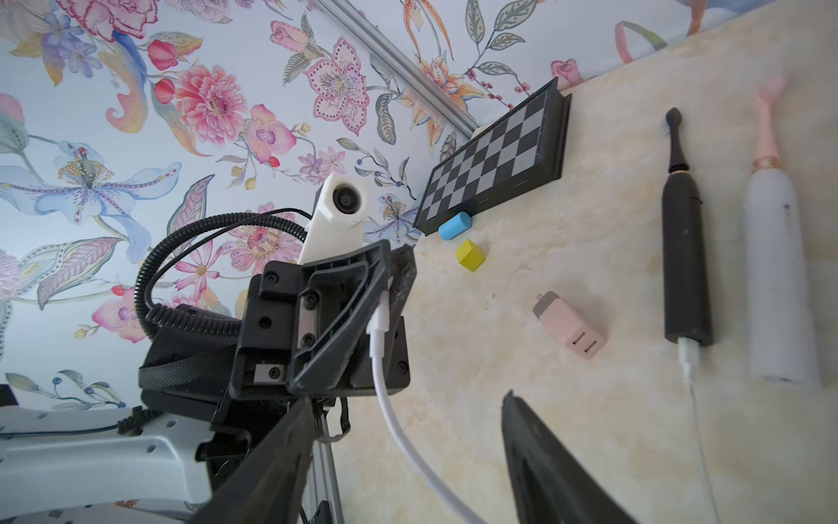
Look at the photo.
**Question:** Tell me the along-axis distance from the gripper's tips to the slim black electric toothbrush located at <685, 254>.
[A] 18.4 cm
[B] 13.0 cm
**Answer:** B

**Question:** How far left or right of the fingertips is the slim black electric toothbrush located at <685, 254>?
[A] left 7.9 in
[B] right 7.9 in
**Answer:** B

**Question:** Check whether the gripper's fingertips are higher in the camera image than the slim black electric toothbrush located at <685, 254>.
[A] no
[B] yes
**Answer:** A

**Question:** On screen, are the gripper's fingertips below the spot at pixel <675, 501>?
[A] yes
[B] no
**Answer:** B

